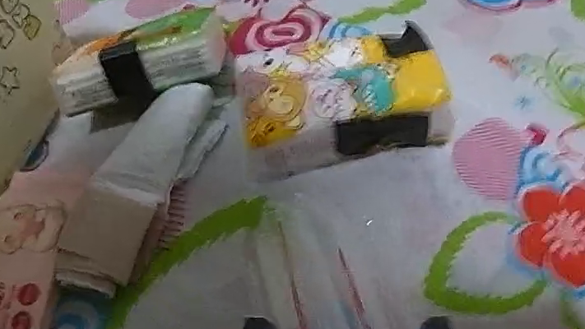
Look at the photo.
In camera coordinates, the colourful cartoon tissue pack located at column 323, row 100 has a depth of 168 mm.
The longest visible dimension of the colourful cartoon tissue pack located at column 323, row 100 is 71 mm.
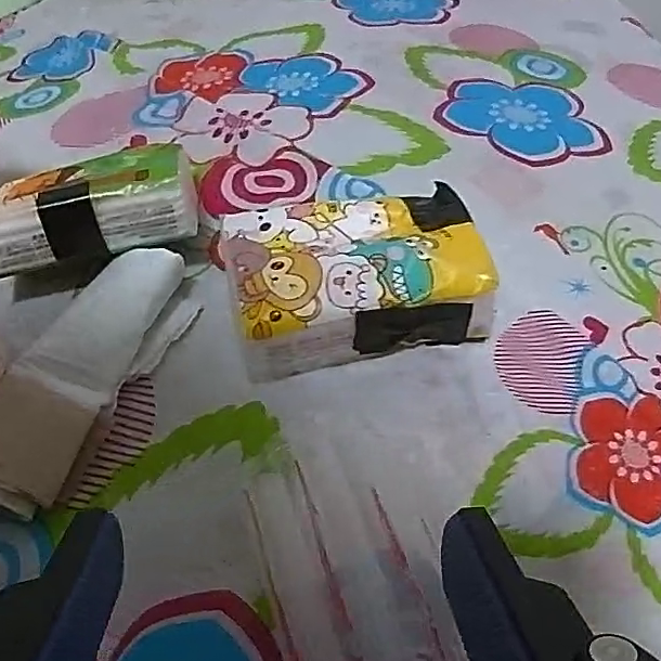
In camera coordinates, the colourful cartoon tissue pack located at column 329, row 282 has a depth of 176 mm.
